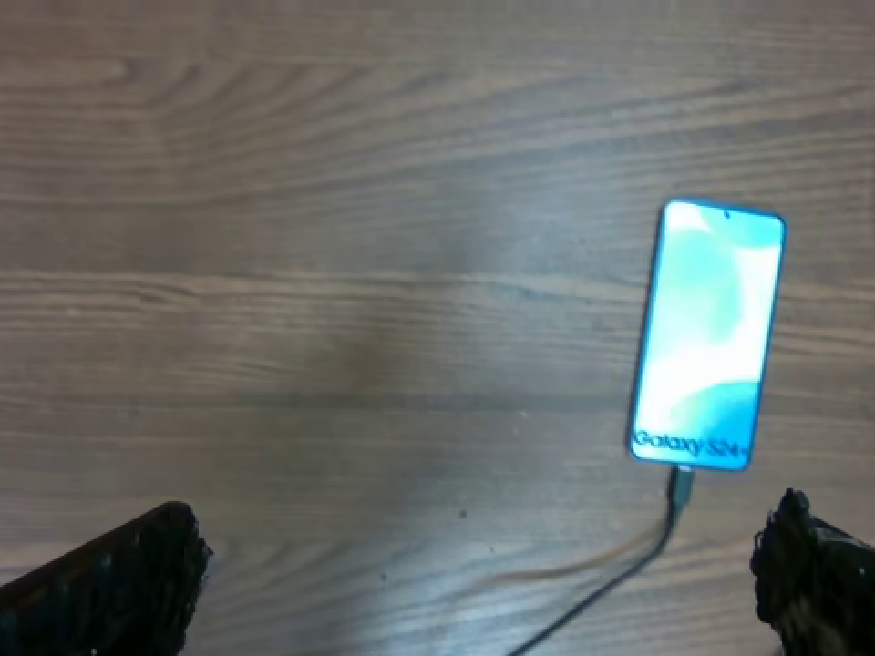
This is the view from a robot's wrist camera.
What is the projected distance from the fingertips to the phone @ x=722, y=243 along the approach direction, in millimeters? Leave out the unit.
270
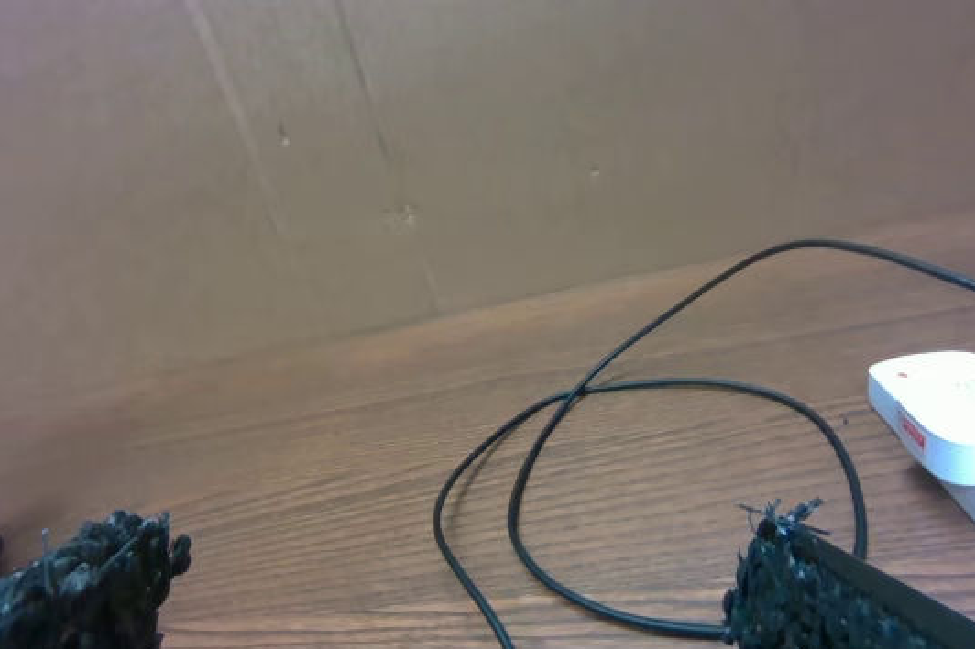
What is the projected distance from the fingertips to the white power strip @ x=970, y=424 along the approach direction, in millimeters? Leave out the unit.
151
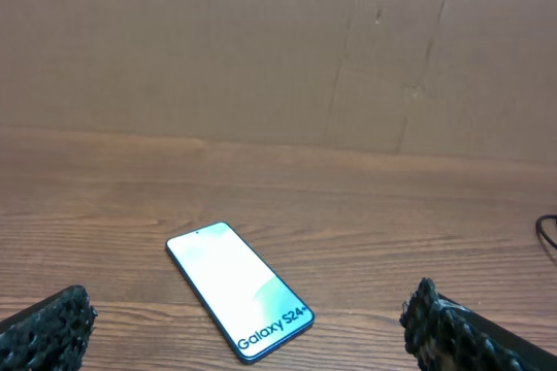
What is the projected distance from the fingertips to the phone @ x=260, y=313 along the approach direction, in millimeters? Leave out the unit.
136
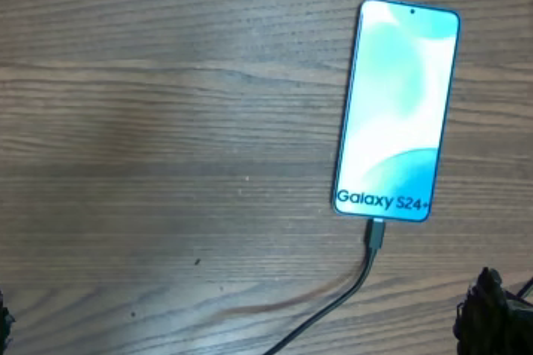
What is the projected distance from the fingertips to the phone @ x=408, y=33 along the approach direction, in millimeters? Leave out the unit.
277
